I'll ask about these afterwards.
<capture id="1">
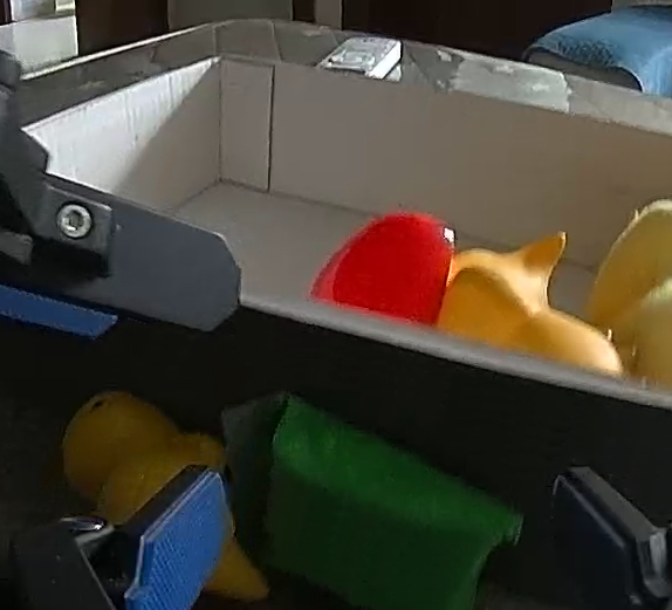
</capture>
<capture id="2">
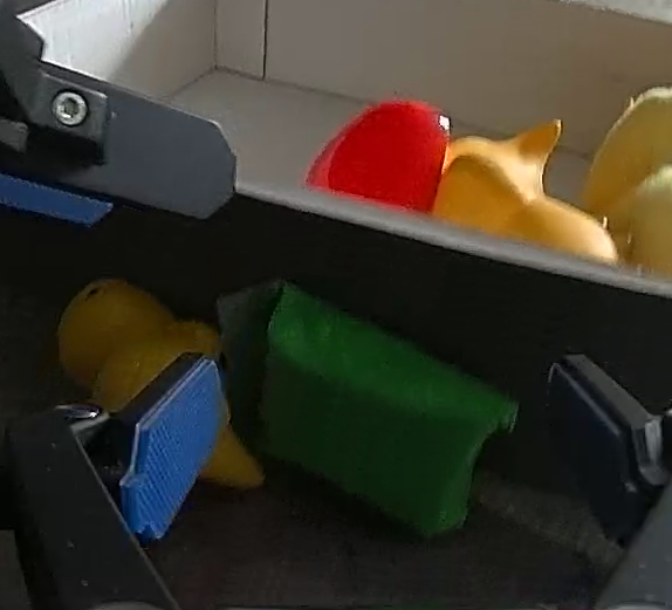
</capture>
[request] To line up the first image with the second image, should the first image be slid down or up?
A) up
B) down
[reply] A
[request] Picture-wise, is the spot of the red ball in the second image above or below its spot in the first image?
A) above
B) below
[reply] A
